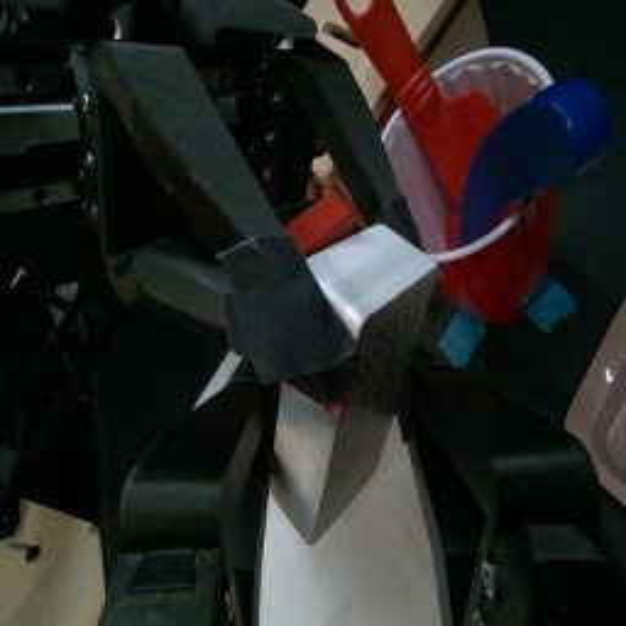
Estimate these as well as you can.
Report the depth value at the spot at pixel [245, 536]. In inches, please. 4 inches
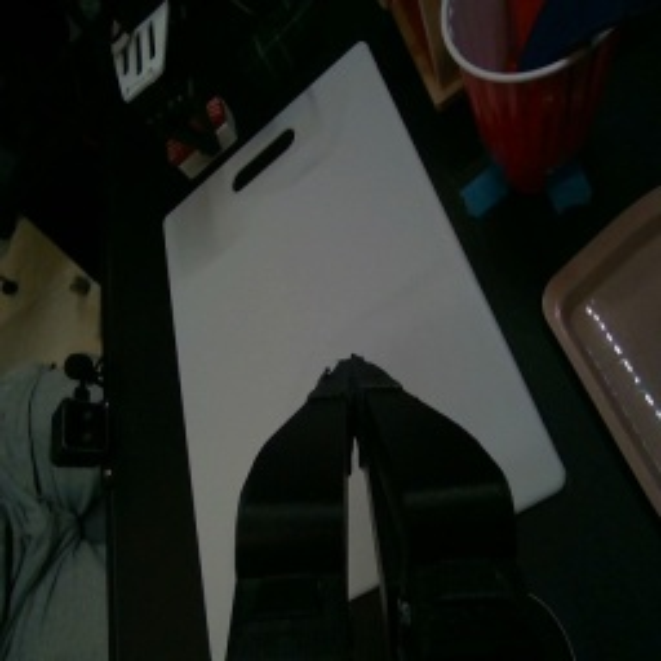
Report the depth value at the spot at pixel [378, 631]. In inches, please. 10 inches
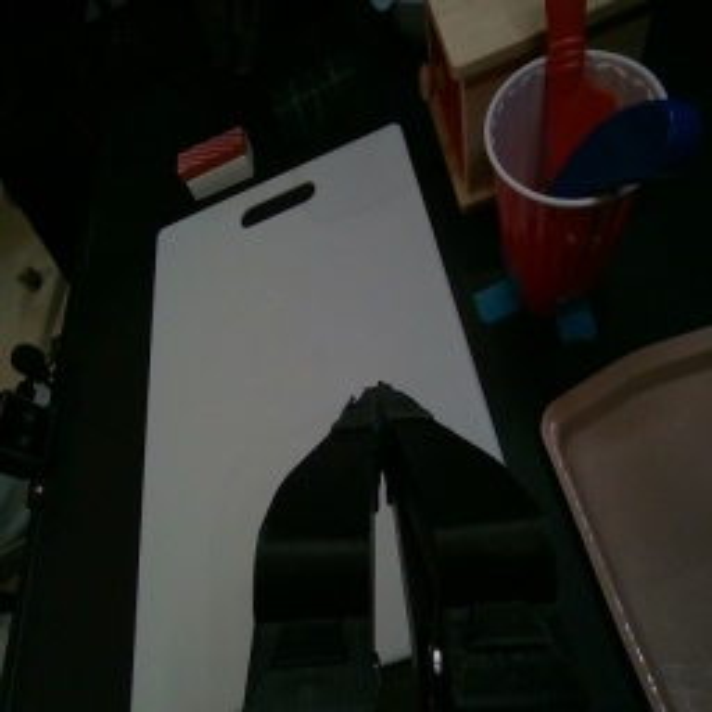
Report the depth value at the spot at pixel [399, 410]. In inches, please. 5 inches
